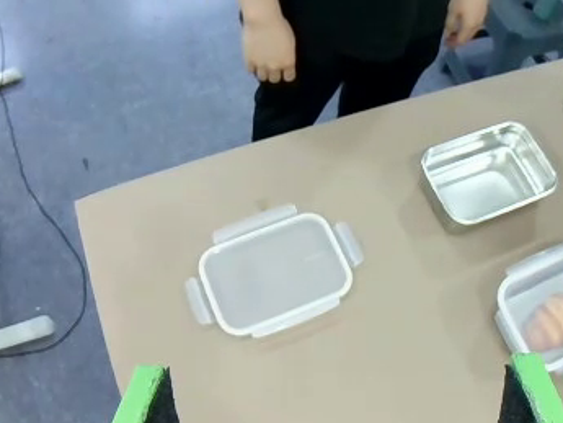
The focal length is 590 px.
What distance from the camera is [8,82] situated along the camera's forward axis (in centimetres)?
205.2

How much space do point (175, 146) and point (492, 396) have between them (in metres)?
1.45

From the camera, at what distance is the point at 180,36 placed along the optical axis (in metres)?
2.15

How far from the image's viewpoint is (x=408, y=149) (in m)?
0.87

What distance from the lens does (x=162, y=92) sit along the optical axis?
2.04 meters

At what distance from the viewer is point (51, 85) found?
6.758 ft

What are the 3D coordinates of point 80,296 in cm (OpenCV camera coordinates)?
(-60.8, 25.3, 170.8)

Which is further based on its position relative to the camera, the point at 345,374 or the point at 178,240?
the point at 178,240

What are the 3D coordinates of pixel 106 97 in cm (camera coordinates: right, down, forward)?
(-62.8, -40.4, 203.2)

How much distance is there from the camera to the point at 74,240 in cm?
178.9

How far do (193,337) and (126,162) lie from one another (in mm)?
1271

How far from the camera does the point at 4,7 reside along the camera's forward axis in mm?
2268

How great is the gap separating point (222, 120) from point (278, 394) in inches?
54.58

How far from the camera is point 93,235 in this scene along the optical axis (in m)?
0.81

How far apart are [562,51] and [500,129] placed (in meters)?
1.11

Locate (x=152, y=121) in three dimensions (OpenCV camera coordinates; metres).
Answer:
(-0.443, -0.304, 1.977)

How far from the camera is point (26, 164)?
75.41 inches

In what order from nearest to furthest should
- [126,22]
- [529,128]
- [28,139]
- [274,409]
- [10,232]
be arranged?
[274,409], [529,128], [10,232], [28,139], [126,22]

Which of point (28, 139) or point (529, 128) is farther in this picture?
point (28, 139)

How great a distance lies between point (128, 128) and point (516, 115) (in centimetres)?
140.5

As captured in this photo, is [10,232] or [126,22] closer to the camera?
[10,232]

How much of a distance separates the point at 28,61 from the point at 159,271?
170.3 centimetres

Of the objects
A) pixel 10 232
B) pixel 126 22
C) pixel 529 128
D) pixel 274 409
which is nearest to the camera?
pixel 274 409
